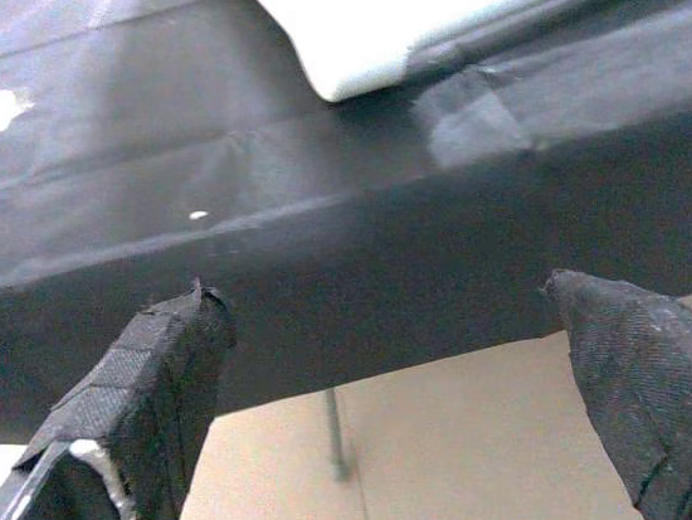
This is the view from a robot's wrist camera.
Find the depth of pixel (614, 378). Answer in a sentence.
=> That's 0.080 meters.
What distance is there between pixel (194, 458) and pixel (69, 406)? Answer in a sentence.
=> My estimate is 0.025 meters.
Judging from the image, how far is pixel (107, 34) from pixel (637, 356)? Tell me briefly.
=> About 0.367 meters apart.
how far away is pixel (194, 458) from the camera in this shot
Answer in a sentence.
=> The camera is 0.085 meters from pixel (194, 458).
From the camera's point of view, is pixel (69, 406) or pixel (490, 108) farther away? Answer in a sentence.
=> The more distant is pixel (490, 108).
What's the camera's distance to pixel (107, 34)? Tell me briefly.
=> 0.336 meters or so.
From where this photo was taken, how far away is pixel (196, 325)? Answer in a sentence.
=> I'd estimate 0.086 meters.
